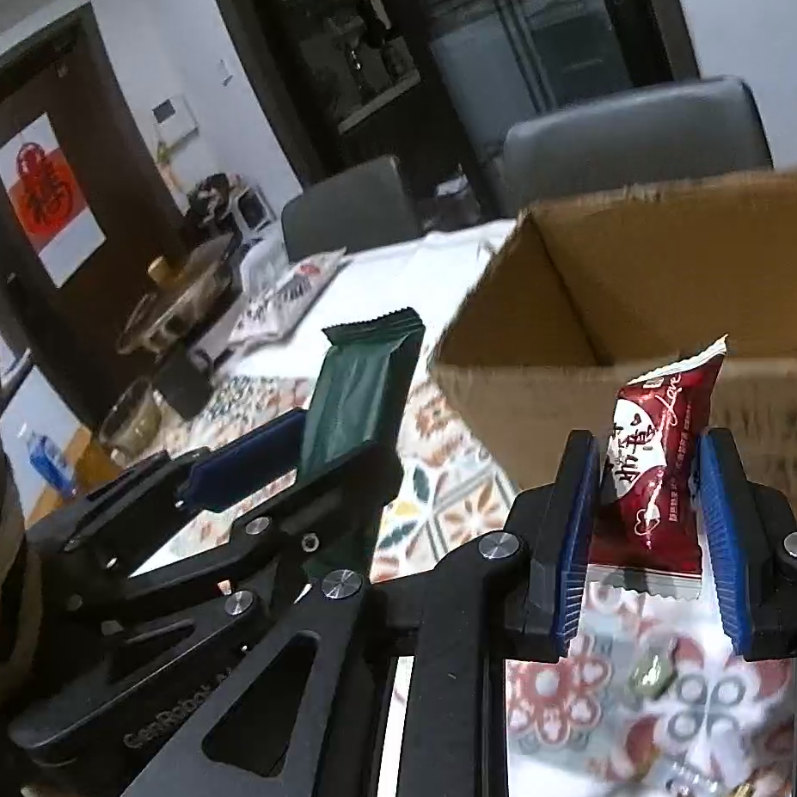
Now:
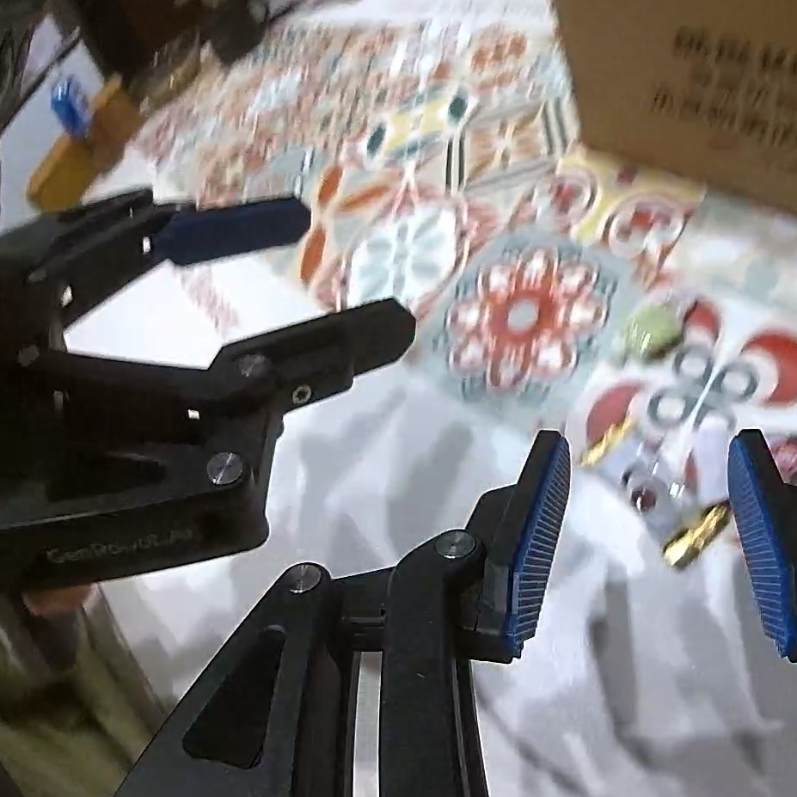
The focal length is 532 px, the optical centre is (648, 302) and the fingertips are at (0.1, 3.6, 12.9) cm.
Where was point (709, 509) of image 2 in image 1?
[736, 788]
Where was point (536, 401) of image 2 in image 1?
[582, 746]
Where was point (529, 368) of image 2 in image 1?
[567, 723]
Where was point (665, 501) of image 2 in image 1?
[702, 794]
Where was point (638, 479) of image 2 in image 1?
[678, 785]
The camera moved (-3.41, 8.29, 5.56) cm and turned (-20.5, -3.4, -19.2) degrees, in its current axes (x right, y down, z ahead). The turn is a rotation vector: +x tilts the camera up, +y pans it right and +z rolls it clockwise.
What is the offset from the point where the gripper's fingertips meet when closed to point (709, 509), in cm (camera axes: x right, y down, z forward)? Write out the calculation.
Match in image 1: (736, 788)
Lens distortion: too large to triangulate
Depth by eye ≈ 17.8 cm
Right of the camera ≈ 2.2 cm
Down from the camera ≈ 7.4 cm
Offset = (right, down, depth) - fingertips = (2.2, 7.4, 17.8) - (0.1, 3.6, 12.9) = (2.1, 3.8, 4.9) cm
If I closed now, would that point be between the fingertips? no
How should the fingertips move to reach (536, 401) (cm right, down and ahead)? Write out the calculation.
Match in image 1: (582, 746)
Lens distortion: too large to triangulate
Depth by eye ≈ 21.5 cm
Right of the camera ≈ -4.6 cm
Down from the camera ≈ 4.2 cm
Offset = (right, down, depth) - fingertips = (-4.6, 4.2, 21.5) - (0.1, 3.6, 12.9) = (-4.7, 0.6, 8.6) cm
If I closed now, would that point be between the fingertips? no
